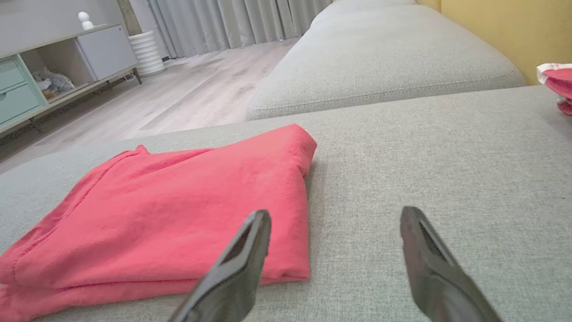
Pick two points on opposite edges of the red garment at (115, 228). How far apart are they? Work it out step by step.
Physical span ≈ 20.6 cm
Edge pixels: (12, 244), (307, 200)
Apparent span = √((307 − 12)² + (244 − 200)²) = 298 px
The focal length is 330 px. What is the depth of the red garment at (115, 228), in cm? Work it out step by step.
Distance = focal length × physical span ÷ apparent span = 330 × 20.6 ÷ 298 = 22.8 cm
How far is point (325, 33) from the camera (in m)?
1.03
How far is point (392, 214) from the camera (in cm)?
22.9
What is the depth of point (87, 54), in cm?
231.0
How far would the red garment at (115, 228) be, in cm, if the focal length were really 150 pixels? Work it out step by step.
Distance = focal length × physical span ÷ apparent span = 150 × 20.6 ÷ 298 = 10.4 cm
